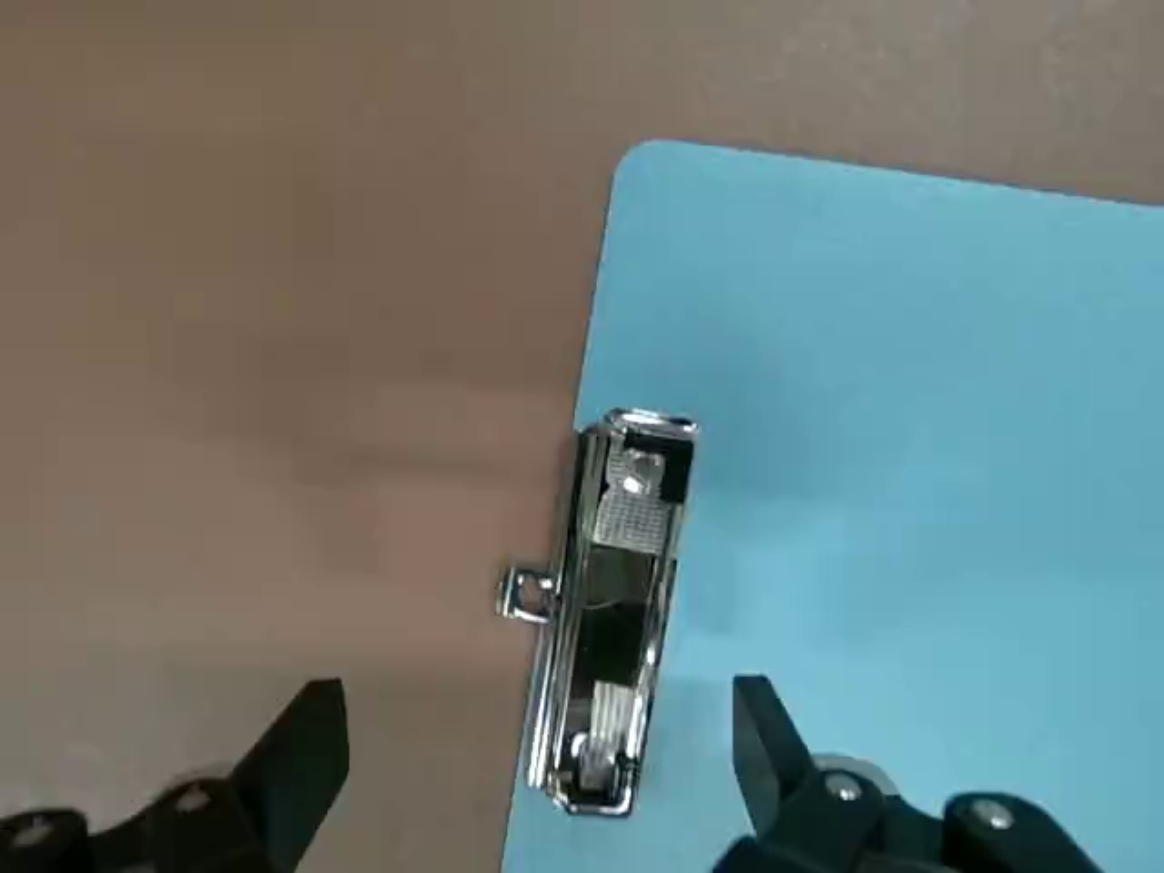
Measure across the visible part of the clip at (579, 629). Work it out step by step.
True size ≈ 9.5 cm
Endpoints: (549, 799), (618, 410)
Size in the image = √((618 − 549)² + (799 − 410)²) = 395 px
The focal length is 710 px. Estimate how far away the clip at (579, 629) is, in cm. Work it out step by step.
Distance from the camera = focal length × true size ÷ size in the image = 710 × 9.5 ÷ 395 = 17.1 cm
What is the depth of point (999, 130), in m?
0.15
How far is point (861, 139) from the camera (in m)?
0.15
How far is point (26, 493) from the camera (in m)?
0.18
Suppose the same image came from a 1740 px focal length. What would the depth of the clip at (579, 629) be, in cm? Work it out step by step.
Distance from the camera = focal length × true size ÷ size in the image = 1740 × 9.5 ÷ 395 = 41.8 cm
